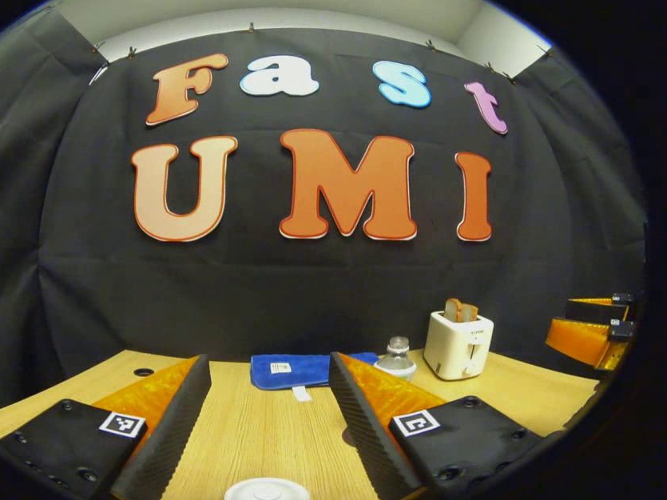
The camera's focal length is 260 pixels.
Is the point at (323,440) in excess of 0.7 metres from the lens?
A) Yes B) No
Answer: B) No
Which of these is closer to the viewer: the point at (367,83) or the point at (178,127)?
A) the point at (178,127) B) the point at (367,83)
Answer: A) the point at (178,127)
Estimate depth: the point at (134,362).
A) 0.463 metres B) 0.958 metres
Answer: A) 0.463 metres
camera to the point at (259,149) distance pls
A) 0.596 metres B) 1.827 metres C) 1.044 metres D) 0.341 metres
Answer: A) 0.596 metres
